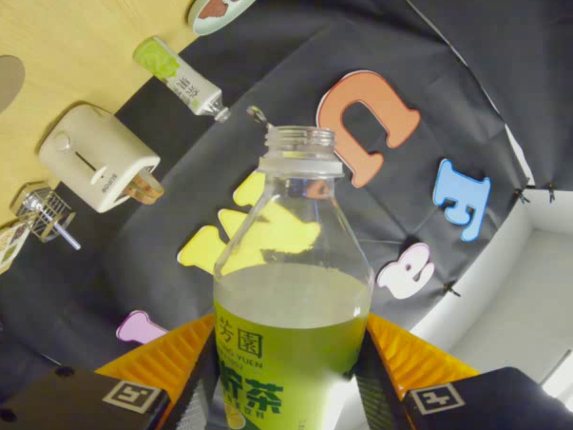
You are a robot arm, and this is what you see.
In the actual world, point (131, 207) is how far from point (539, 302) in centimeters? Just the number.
173.2

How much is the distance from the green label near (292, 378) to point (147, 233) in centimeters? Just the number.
74.6

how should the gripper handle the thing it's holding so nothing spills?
keep it upright and squeeze gently, since its top looks uncapped.

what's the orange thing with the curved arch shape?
a foam-like letter n or u

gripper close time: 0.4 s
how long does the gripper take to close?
0.4 s

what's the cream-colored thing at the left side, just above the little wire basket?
a small toy toaster

